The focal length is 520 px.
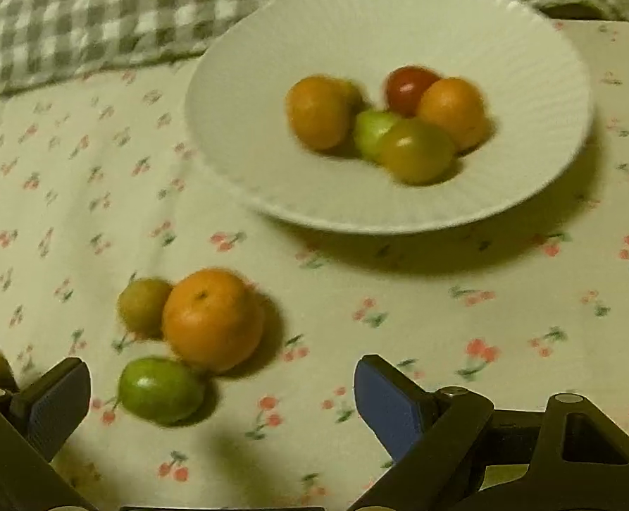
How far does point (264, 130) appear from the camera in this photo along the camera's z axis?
0.899ft

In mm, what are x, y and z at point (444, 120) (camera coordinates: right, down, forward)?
(63, -62, 237)

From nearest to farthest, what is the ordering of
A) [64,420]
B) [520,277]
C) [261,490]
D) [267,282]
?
[64,420], [261,490], [520,277], [267,282]

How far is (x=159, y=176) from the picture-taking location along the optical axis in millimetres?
296

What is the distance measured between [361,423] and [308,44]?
0.757ft

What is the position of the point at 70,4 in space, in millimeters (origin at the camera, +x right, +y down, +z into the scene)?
(-197, -211, 368)

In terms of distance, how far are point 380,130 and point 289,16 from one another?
0.413 feet

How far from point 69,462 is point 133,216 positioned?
0.459 feet

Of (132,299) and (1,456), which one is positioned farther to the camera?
(132,299)

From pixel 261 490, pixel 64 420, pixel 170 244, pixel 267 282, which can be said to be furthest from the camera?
pixel 170 244

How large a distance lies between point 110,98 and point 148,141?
0.072 metres

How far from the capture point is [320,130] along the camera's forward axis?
25.2 centimetres

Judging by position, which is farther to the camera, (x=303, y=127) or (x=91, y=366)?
(x=303, y=127)

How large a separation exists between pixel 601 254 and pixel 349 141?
13.9 cm

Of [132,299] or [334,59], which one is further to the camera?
[334,59]

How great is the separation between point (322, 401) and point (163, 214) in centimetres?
13.8

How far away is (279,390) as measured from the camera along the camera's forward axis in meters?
0.212

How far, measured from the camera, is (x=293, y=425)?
0.202 meters

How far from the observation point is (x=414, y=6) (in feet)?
1.020

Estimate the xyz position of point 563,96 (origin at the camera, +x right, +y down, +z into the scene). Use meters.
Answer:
(0.128, -0.077, 0.236)

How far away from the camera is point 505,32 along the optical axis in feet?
0.917

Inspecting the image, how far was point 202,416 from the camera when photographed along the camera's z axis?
0.209m

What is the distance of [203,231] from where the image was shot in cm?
26.7
